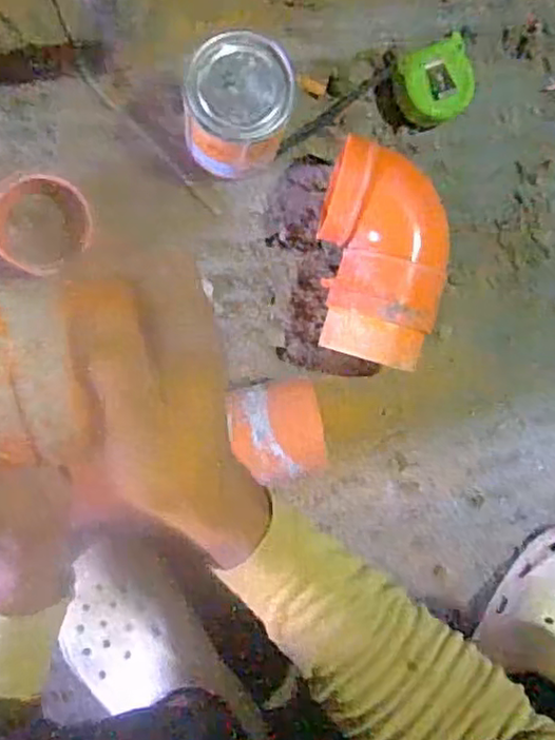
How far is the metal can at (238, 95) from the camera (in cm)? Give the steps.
Edge pixels: (235, 30), (235, 178)
True span ≈ 11.9 cm
Span in pixels = 178 - 30 = 148 px
Focal length ≈ 690 px
Distance = focal length * true span / span in pixels = 690 * 11.9 / 148 = 55.5 cm
